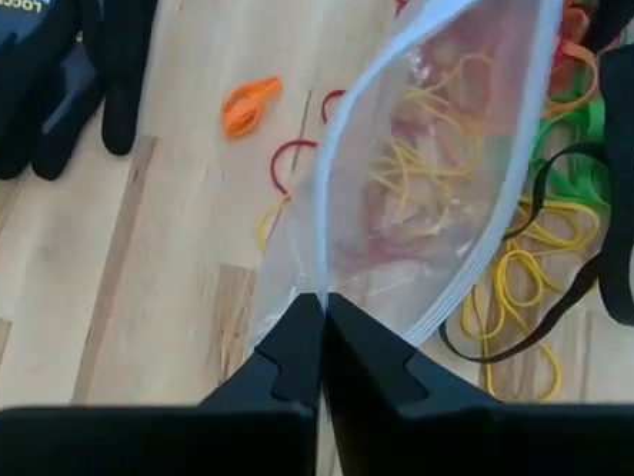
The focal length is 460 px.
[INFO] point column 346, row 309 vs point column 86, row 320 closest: Point column 346, row 309.
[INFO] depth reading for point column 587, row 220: 0.279 metres.
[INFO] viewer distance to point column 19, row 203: 0.254 metres.
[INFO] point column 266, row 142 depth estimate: 0.272 metres.
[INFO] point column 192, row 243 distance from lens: 0.260 metres.
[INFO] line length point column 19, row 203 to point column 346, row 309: 0.242 metres.
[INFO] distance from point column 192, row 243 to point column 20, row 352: 0.112 metres.
